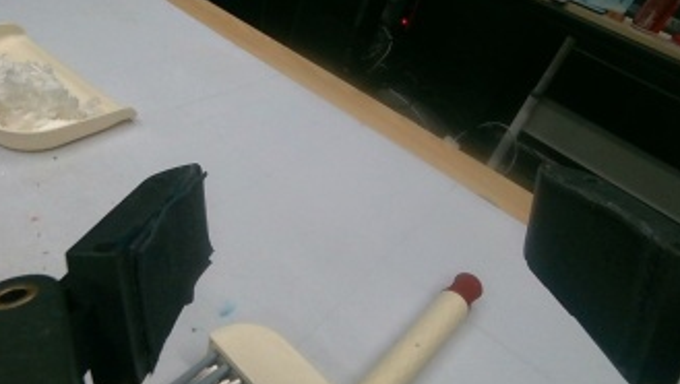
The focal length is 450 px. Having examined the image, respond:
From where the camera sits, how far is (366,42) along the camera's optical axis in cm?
190.5

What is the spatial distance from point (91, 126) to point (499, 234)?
0.357 m

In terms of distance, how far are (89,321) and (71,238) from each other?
25.3cm

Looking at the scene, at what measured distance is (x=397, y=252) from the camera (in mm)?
354

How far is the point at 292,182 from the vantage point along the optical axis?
383 mm

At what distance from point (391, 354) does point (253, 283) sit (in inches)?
3.86

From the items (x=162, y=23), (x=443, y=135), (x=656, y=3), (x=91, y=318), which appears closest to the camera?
(x=91, y=318)

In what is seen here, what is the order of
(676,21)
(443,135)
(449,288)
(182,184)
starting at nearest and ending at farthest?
(182,184) < (449,288) < (676,21) < (443,135)

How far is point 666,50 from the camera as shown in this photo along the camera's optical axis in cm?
94.3

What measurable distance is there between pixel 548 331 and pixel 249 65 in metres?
0.409

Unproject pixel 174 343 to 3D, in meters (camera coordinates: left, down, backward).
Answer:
(0.092, 0.084, -0.250)

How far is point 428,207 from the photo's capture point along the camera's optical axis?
410 mm

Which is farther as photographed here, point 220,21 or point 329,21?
point 329,21

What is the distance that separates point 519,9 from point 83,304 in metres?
1.144

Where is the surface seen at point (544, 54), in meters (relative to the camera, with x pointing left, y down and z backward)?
(-0.711, -0.478, -1.552)

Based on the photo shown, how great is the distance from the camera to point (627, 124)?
1.473m

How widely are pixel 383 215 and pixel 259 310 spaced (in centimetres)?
14.5

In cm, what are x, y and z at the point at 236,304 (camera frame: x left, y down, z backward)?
(6.4, 7.0, -28.0)

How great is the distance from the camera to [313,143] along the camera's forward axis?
1.434ft

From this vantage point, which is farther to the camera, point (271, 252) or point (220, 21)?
point (220, 21)

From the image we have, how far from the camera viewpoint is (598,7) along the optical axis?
1.091 m

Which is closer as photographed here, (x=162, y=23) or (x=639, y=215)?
(x=639, y=215)

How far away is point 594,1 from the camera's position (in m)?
1.100
